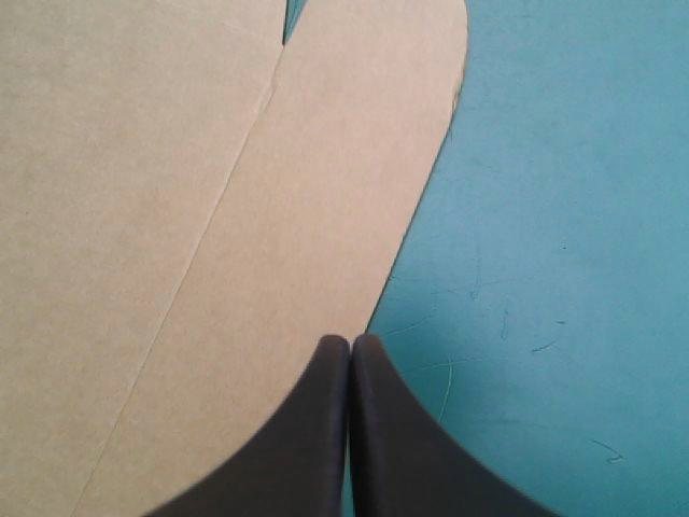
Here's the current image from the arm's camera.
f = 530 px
Taking depth into account, what's the distance between pixel (x=522, y=198) and pixel (x=635, y=282)? Roughly is fine.
Answer:
0.07 m
What is the depth value of pixel (x=100, y=110)? Roughly is fine.
Answer:
0.30 m
Give the depth of pixel (x=635, y=282) relative to the camera. Roughly is fine.
Answer:
0.26 m
From the camera, how far is pixel (x=522, y=198)? Roughly is fine.
Answer:
0.27 m
Please determine how far apart pixel (x=100, y=110) and pixel (x=646, y=462) are. Roughly is fine.
Answer:
0.33 m
is pixel (x=90, y=25) more distant from the lens than pixel (x=467, y=331)
Answer:
yes
